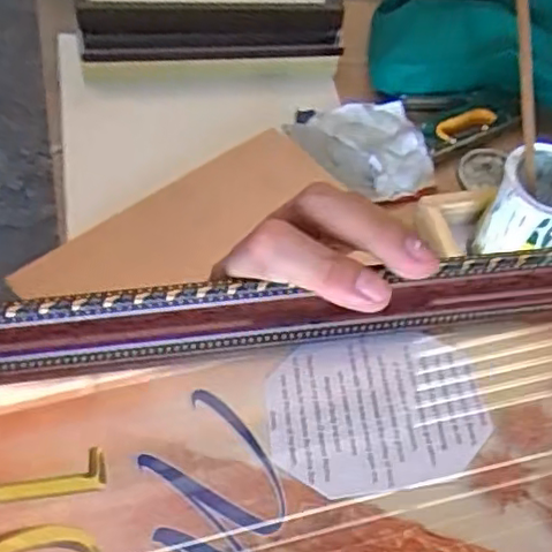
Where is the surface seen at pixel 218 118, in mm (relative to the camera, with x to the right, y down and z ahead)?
(-68, -194, 946)

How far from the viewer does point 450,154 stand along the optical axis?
3.083ft

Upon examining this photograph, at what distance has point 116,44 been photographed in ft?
3.10

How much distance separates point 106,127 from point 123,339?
76.2 cm

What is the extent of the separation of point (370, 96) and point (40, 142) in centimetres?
120.7

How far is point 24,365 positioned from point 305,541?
12.1cm

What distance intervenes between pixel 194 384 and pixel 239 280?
0.142 feet

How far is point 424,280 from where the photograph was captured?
10.56 inches

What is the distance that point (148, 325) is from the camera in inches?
10.47

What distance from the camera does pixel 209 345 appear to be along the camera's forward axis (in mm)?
266

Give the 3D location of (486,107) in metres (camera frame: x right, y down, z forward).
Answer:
(0.286, -0.223, 0.965)

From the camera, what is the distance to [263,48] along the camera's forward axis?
988 millimetres

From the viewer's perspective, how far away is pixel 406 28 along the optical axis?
39.46 inches

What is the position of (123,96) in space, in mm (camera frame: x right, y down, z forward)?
(-186, -220, 964)

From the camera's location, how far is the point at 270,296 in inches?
10.53

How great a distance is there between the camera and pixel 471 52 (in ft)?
3.09
